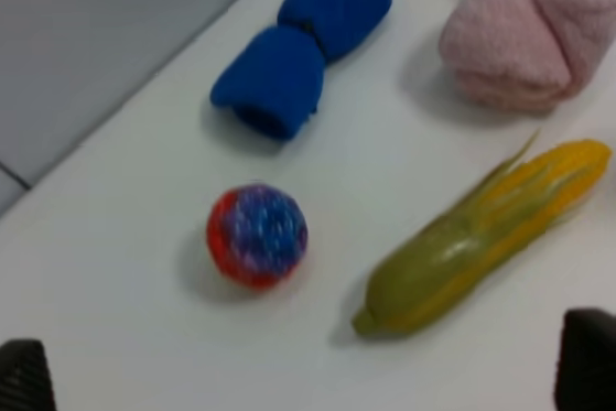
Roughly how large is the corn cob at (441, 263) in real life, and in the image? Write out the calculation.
Physical size ≈ 19.0 cm
Endpoints: (358, 333), (592, 140)
Apparent size = √((592 − 358)² + (333 − 140)²) = 303 px
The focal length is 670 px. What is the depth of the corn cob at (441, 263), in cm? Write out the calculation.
Distance = focal length × physical size / apparent size = 670 × 19.0 / 303 = 42.0 cm
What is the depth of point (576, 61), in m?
0.426
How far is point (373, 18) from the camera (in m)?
0.510
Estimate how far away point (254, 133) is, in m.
0.517
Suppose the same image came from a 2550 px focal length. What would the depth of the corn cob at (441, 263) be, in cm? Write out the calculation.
Distance = focal length × physical size / apparent size = 2550 × 19.0 / 303 = 159.9 cm
